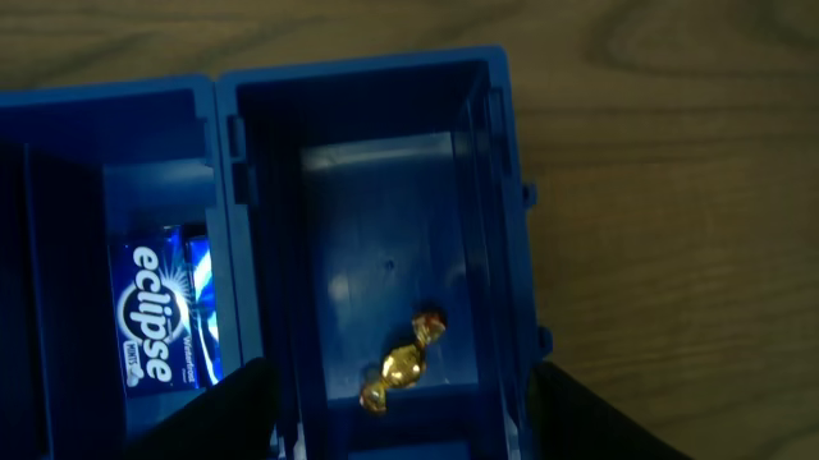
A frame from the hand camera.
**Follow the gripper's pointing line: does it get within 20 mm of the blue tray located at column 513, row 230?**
no

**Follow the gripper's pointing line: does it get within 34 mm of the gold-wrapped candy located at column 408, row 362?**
no

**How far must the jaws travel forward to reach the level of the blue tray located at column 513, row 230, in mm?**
That'd be 54 mm.

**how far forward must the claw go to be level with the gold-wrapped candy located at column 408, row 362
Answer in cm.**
That'd be 8.2 cm.

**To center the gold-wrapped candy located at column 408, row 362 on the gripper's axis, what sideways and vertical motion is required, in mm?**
Go 1 mm left and 83 mm down.

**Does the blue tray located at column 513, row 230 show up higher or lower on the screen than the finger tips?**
The blue tray located at column 513, row 230 is higher in the camera image.

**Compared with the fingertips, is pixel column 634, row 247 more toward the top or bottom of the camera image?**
Pixel column 634, row 247 is closer to the top edge than the fingertips.

